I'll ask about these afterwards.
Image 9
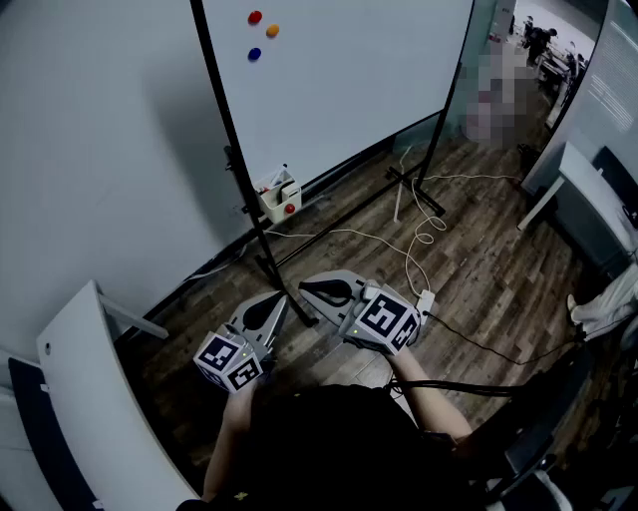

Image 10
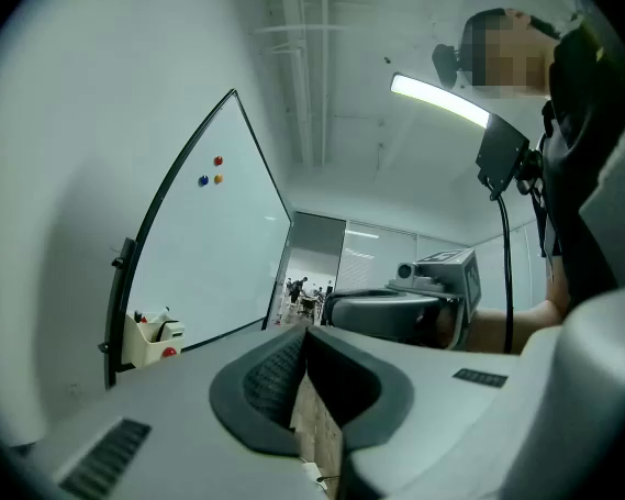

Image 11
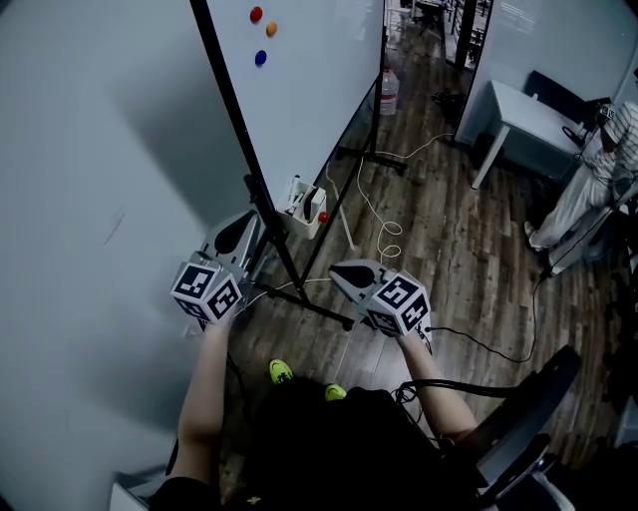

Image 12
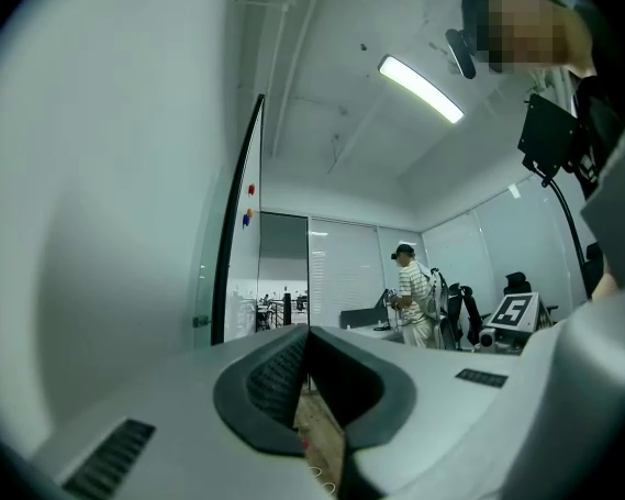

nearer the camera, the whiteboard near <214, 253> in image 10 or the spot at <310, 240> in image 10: The whiteboard near <214, 253> in image 10
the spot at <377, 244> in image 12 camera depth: 271 cm
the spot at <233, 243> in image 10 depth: 68 cm
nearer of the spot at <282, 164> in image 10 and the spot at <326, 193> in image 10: The spot at <282, 164> in image 10
